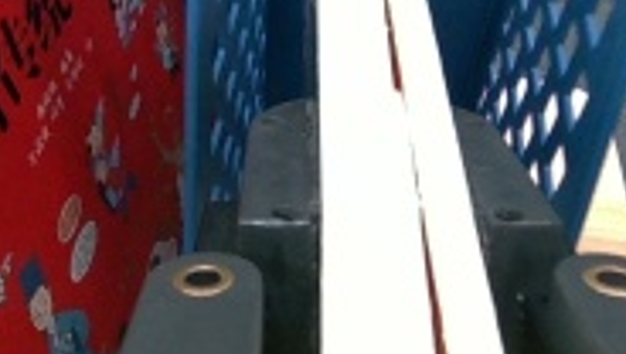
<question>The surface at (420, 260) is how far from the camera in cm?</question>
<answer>7.4 cm</answer>
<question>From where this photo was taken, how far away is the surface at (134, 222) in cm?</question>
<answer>22.1 cm</answer>
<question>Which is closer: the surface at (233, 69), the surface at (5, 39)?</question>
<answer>The surface at (5, 39)</answer>
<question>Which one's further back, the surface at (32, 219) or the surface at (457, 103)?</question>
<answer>The surface at (457, 103)</answer>
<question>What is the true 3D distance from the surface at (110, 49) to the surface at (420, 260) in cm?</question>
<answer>15.1 cm</answer>
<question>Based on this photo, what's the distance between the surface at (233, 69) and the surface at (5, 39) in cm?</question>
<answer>6.0 cm</answer>
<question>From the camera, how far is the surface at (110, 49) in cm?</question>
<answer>20.3 cm</answer>
